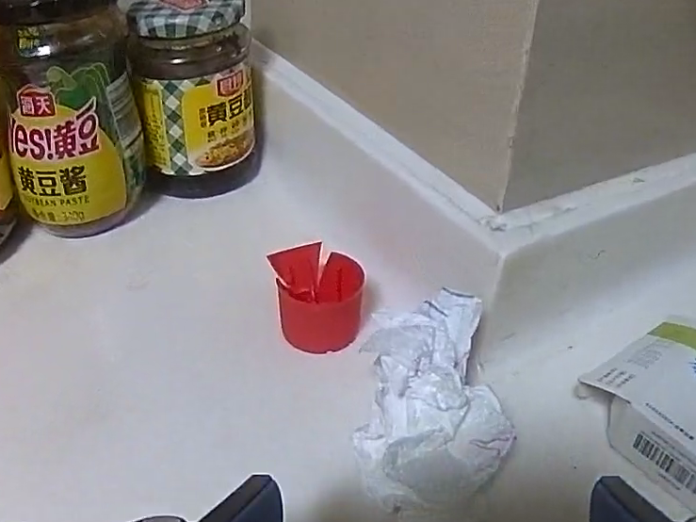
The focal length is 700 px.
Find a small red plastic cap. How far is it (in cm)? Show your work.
Pixel: (317, 297)
Opposite edges: (279, 305), (364, 289)
Size in pixels = √((364 − 279)² + (305 − 289)²) = 86 px
Physical size ≈ 3.5 cm
Depth = focal length × physical size / size in pixels = 700 × 3.5 / 86 = 28.5 cm
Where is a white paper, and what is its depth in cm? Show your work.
Pixel: (438, 437)
Opposite edges: (356, 455), (505, 416)
Size in pixels = √((505 − 356)² + (455 − 416)²) = 154 px
Physical size ≈ 5.0 cm
Depth = focal length × physical size / size in pixels = 700 × 5.0 / 154 = 22.7 cm
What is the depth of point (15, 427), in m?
0.227
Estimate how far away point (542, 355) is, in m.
0.283
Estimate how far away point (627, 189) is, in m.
0.286
